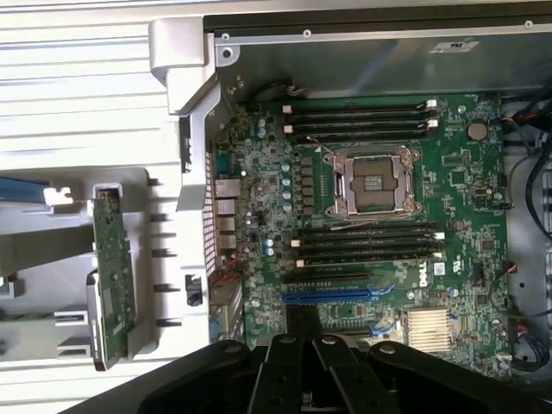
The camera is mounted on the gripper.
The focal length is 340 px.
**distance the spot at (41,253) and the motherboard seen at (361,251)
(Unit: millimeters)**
around 297 mm

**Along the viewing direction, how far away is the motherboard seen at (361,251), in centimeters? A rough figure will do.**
around 36 cm

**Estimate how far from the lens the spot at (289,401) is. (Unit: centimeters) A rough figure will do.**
around 8 cm

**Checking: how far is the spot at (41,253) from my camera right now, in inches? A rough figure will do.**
around 11 in

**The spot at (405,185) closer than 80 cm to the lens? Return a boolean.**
true

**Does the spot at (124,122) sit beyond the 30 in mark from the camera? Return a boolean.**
false

